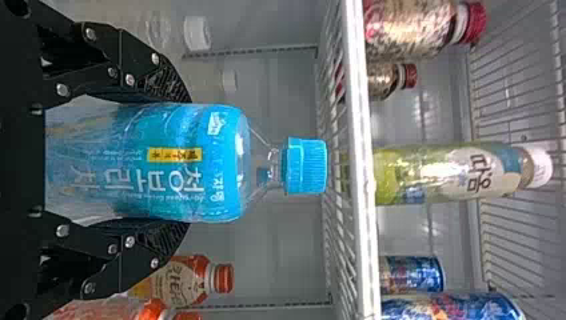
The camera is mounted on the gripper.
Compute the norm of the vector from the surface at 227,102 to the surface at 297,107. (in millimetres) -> 135 millimetres
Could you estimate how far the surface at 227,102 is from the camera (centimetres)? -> 56.3 centimetres
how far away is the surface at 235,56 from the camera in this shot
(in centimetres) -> 54.4 centimetres
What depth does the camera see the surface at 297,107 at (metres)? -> 0.555 metres
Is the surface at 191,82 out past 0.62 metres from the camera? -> no
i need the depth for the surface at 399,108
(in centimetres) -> 55.6 centimetres
